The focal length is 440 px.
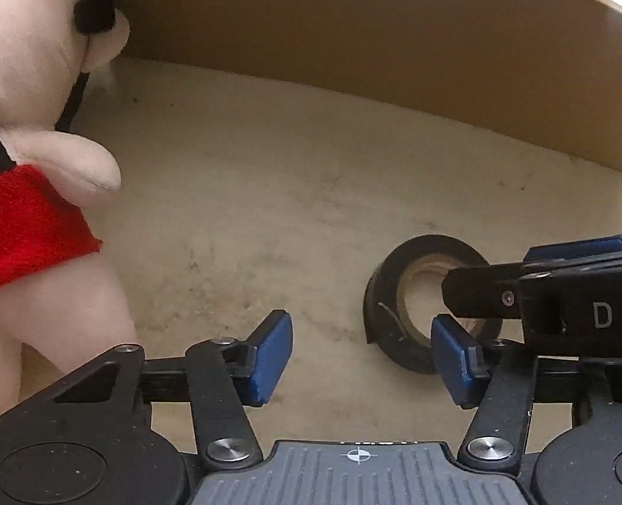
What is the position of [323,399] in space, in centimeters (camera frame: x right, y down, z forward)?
(0.5, 6.9, 20.2)

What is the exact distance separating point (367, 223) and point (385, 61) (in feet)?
0.283

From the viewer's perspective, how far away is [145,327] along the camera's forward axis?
20.5cm

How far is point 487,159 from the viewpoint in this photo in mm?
264

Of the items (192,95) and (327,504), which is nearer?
(327,504)

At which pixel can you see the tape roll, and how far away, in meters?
(395, 302), 0.200 meters

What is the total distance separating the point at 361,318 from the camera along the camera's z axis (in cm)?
22.2

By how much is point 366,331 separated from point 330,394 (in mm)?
35

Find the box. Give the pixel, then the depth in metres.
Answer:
(360, 9), 0.169 metres

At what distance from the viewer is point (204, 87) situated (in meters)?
0.242

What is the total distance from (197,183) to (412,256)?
118mm

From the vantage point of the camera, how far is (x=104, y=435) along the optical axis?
0.066 meters

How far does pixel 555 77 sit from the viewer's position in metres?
0.192

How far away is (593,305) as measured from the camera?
0.082 meters

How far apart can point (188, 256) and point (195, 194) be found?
0.034 meters

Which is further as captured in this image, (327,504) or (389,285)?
(389,285)

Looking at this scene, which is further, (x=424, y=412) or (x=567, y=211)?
(x=567, y=211)

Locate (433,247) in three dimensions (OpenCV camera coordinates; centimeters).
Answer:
(5.8, -0.2, 20.7)

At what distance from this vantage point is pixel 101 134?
8.95 inches
